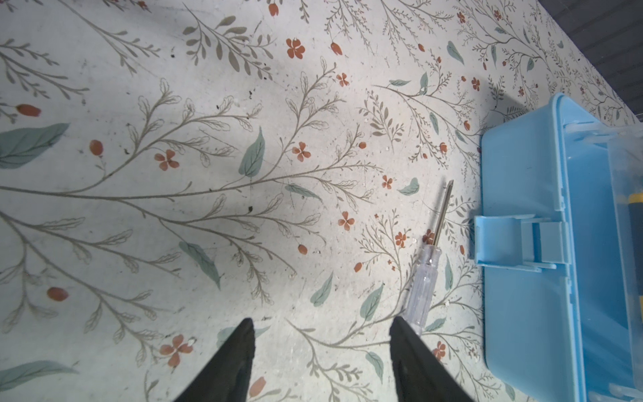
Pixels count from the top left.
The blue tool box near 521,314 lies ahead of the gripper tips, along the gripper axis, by 7.6 cm.
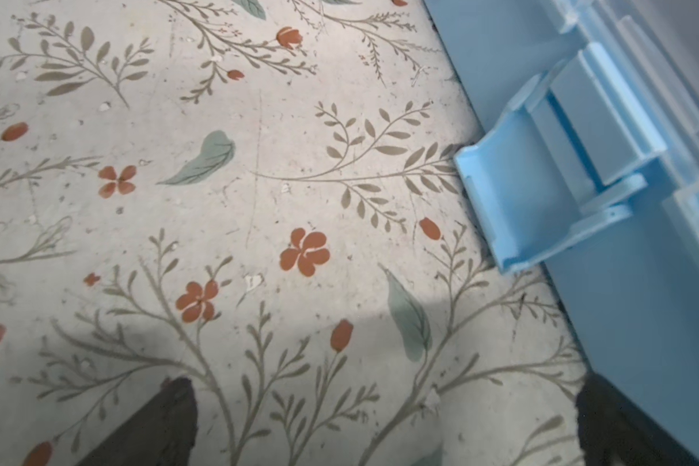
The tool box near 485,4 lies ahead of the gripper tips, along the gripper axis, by 10.8 cm.
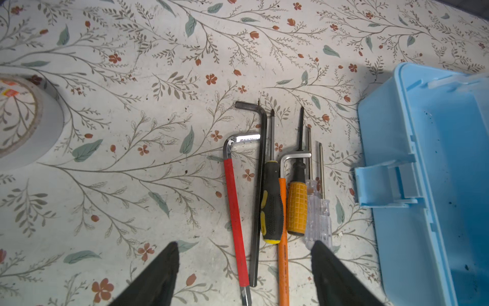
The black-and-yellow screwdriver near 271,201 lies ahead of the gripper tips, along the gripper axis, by 8.3 cm.
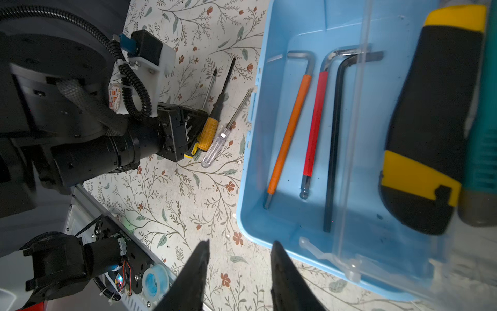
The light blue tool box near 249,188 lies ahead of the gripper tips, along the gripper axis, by 10.1 cm.
